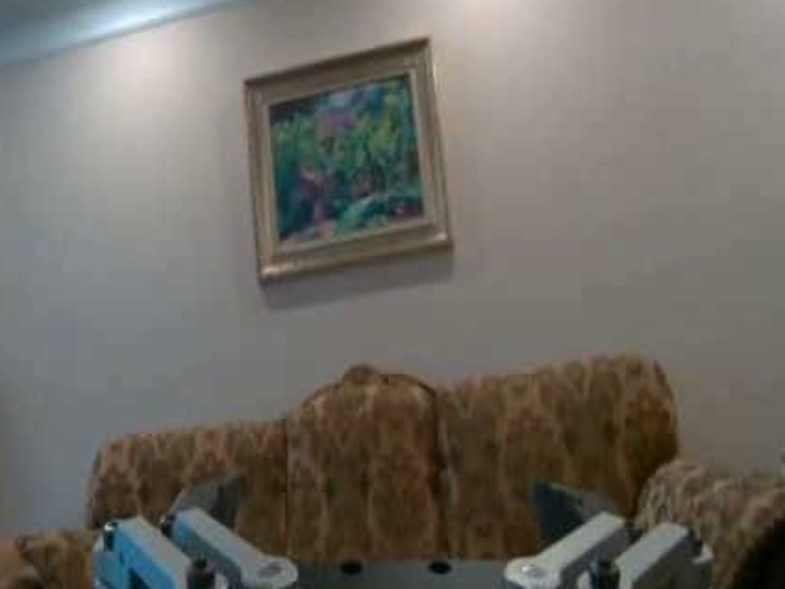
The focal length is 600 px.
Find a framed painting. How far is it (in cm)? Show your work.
Pixel: (348, 160)
Endpoints: (251, 170), (442, 147)
Apparent span = sqrt((442 - 251)**2 + (170 - 147)**2) = 192 px
Actual span ~ 79.2 cm
Distance from the camera = focal length * actual span / apparent span = 600 * 79.2 / 192 = 247.5 cm
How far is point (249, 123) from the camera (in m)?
2.54
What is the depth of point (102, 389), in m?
2.53
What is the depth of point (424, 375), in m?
2.35
